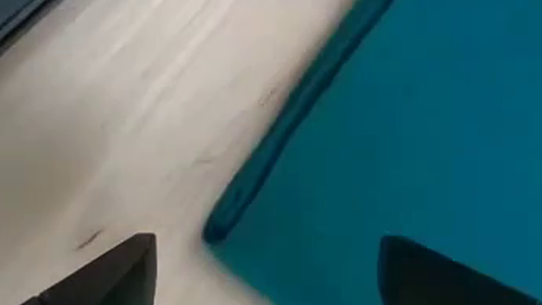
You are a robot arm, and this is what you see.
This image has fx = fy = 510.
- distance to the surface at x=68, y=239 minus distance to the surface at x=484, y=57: -4.9 cm
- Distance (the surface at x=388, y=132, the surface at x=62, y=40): 8.7 cm
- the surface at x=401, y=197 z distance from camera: 14.6 cm
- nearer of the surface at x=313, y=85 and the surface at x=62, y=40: the surface at x=62, y=40
